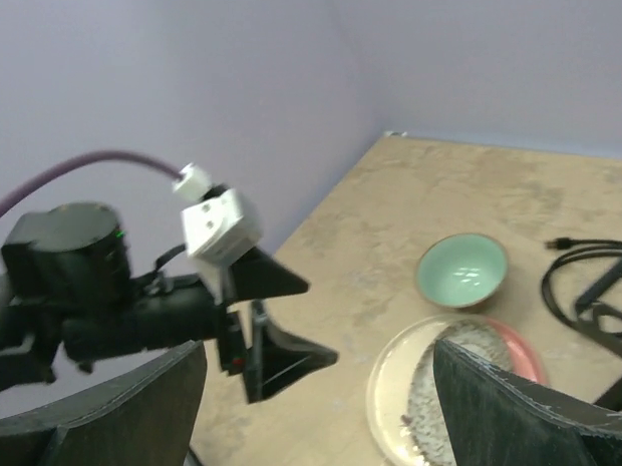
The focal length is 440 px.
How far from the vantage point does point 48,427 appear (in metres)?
0.066

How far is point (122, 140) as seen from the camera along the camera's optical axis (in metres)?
0.680

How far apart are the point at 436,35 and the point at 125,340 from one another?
0.668m

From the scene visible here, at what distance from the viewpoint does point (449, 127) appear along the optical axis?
0.847 metres

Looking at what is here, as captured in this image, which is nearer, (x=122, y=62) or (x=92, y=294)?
(x=92, y=294)

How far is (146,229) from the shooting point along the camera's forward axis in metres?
0.736

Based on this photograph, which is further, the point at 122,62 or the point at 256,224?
the point at 122,62

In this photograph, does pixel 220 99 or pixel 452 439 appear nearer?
pixel 452 439

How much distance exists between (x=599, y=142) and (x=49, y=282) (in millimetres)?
722

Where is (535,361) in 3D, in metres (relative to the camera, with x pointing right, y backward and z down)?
(0.253, -0.479, 0.145)

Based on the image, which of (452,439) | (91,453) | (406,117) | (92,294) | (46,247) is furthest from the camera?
(406,117)

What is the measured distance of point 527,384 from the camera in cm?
9.5

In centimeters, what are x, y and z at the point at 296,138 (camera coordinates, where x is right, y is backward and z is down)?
(-2.8, -86.9, -18.7)

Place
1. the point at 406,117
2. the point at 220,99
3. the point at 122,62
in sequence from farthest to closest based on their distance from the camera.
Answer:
the point at 406,117 → the point at 220,99 → the point at 122,62

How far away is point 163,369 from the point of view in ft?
0.356

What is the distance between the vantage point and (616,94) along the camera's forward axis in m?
0.577

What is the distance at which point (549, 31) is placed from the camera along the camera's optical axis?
0.584m

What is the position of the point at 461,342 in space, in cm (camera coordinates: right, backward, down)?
(18.8, -53.2, 13.6)

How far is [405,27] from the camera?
75.3 centimetres

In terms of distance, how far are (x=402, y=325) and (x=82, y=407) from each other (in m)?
0.566

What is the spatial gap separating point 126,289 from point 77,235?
0.050m

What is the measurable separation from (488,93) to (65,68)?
651 millimetres

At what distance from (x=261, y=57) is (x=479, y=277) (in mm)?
530
